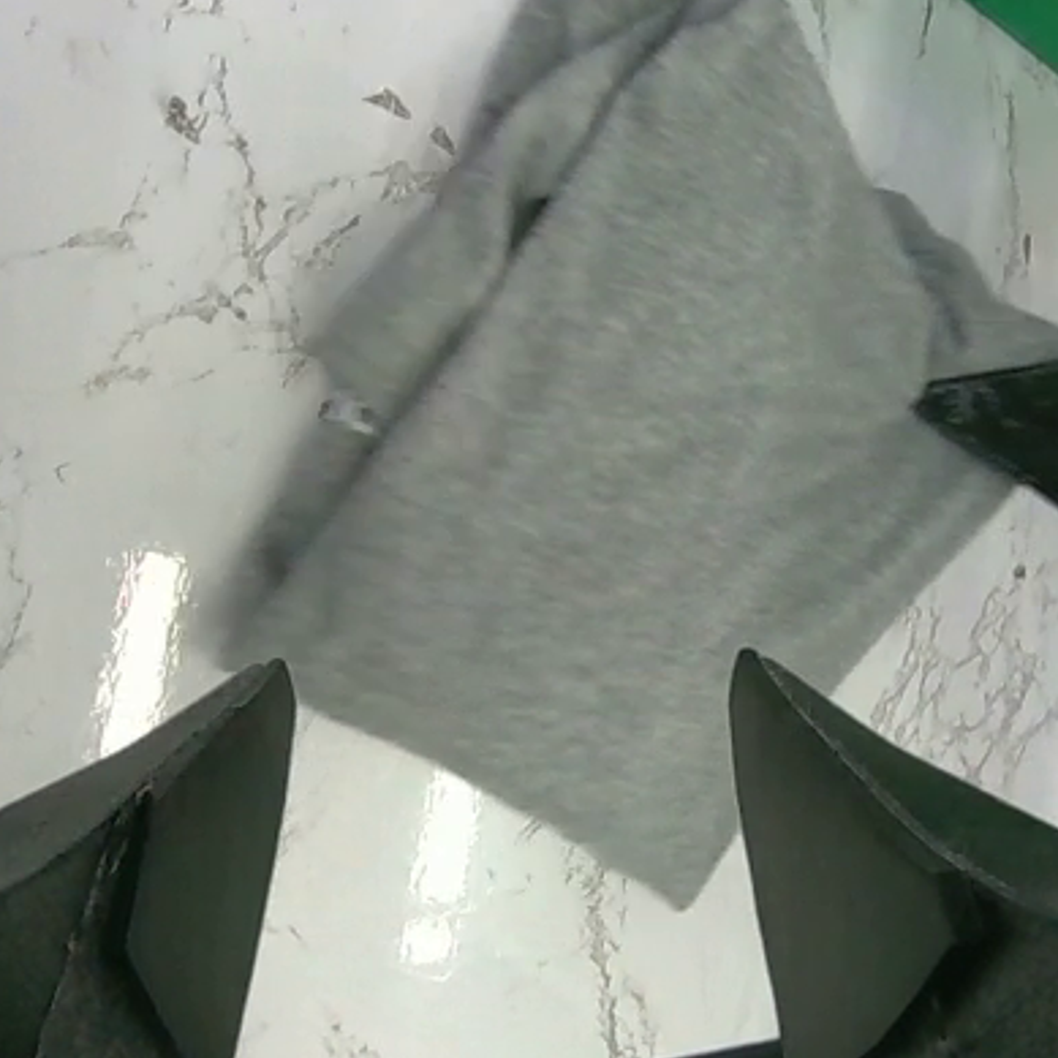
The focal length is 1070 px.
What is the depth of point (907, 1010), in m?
0.081
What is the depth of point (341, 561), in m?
0.292
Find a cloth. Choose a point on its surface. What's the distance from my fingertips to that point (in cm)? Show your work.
Where the fingertips would meet: pixel (505, 679), depth ≈ 14.9 cm
Cloth: pixel (640, 458), depth ≈ 32.7 cm
Forward = object depth - fingertip depth = 32.7 - 14.9 = 17.8 cm
Right of the fingertips ≈ 3.9 cm
Down from the fingertips ≈ -4.5 cm
Total distance = √(forward² + right² + down²) = √(17.8² + 3.9² + (-4.5)²) = 18.8 cm
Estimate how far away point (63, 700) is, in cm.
27.0
